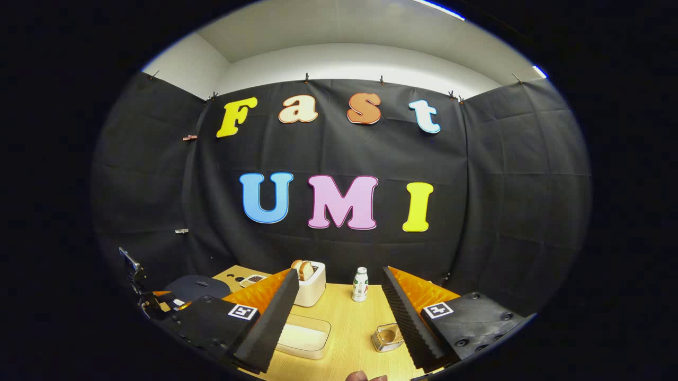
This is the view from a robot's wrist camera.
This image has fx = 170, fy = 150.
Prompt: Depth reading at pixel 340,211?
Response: 890 millimeters.

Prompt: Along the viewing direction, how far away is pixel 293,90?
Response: 855 millimeters.

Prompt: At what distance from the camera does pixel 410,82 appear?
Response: 971 millimeters.

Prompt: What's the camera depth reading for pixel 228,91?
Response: 806 millimeters.

